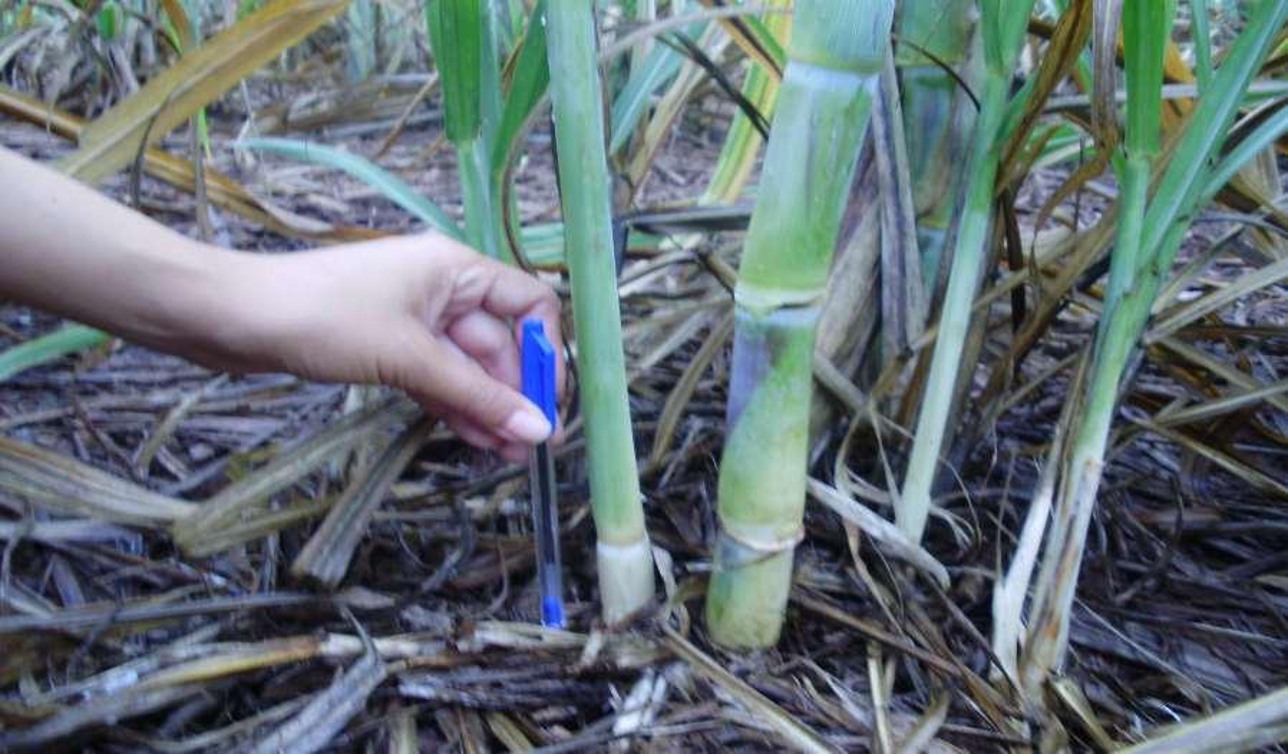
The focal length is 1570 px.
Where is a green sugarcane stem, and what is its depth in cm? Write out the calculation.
Pixel: (955, 314)
Endpoints: (912, 538), (1003, 78)
Size in the image = sqrt((1003 - 912)^2 + (538 - 78)^2) = 469 px
True size ≈ 26.1 cm
Depth = focal length * true size / size in the image = 1570 * 26.1 / 469 = 87.4 cm
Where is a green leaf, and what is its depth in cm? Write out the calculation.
Pixel: (363, 175)
Endpoints: (240, 141), (458, 227)
Size in the image = sqrt((458 - 240)^2 + (227 - 141)^2) = 234 px
True size ≈ 16.0 cm
Depth = focal length * true size / size in the image = 1570 * 16.0 / 234 = 107.4 cm
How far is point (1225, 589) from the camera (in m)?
0.941
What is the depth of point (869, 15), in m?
0.729
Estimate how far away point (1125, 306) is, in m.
0.839
